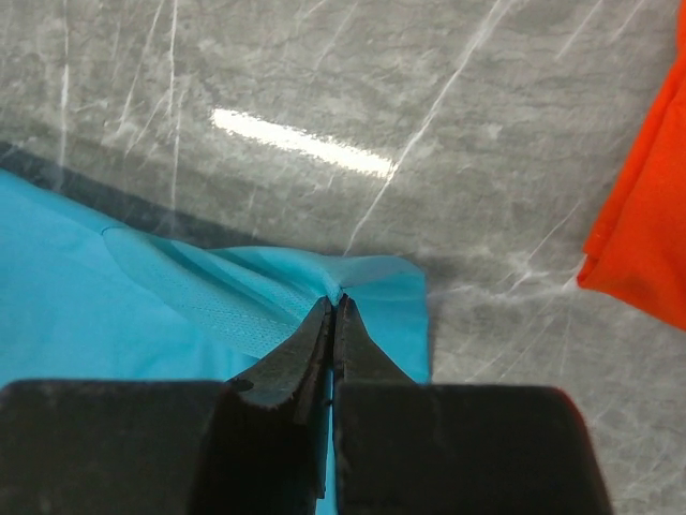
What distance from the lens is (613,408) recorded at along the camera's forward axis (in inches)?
9.29

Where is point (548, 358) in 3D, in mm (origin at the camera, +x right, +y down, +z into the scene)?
(114, 60, 243)

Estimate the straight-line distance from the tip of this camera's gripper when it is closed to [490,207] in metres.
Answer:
0.133

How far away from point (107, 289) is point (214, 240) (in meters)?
0.095

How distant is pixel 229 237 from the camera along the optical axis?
0.295 m

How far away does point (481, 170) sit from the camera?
240 mm

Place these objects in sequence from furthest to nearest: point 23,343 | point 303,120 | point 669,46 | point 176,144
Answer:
point 23,343 → point 176,144 → point 303,120 → point 669,46

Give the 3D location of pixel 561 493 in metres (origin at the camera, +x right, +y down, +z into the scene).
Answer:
(0.014, 0.016, 0.029)

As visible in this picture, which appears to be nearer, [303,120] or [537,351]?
[537,351]

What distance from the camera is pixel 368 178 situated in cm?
26.0

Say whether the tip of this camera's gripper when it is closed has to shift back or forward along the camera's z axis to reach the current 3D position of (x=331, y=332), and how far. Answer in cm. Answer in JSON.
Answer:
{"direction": "back", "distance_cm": 3.7}

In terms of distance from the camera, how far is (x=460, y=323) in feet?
0.838

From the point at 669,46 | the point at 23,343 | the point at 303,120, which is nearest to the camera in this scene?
the point at 669,46

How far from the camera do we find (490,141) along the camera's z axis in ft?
0.776

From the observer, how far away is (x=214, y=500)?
34 millimetres

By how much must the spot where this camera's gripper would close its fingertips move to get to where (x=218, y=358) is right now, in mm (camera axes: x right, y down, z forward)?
(-89, 55, 148)

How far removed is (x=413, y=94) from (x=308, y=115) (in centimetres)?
6.7

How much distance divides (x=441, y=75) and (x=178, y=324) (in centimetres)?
23.8

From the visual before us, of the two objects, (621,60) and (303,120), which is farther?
(303,120)

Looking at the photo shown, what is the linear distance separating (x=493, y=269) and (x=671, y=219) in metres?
0.088

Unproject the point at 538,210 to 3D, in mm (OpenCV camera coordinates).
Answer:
(104, -25, 234)

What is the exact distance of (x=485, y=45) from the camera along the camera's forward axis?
23.1 cm

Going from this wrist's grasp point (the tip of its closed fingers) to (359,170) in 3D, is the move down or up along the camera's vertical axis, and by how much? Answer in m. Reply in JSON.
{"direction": "up", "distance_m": 0.071}

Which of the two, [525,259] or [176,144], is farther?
[176,144]

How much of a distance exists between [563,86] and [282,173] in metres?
0.171

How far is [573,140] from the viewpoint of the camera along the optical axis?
22.4 cm

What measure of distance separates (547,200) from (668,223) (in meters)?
0.056
